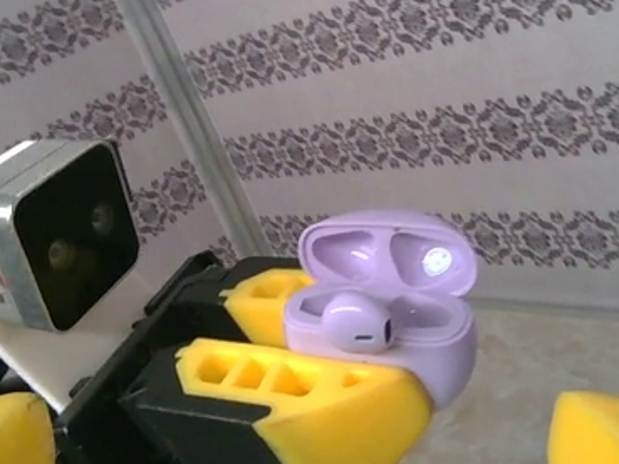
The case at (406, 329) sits 16.5 centimetres from the camera.
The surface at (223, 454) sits 16.4 centimetres from the camera.
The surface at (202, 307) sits 20.1 centimetres from the camera.
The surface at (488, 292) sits 81.0 centimetres from the camera.
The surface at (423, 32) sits 66.4 centimetres from the camera.
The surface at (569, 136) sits 63.5 centimetres from the camera.
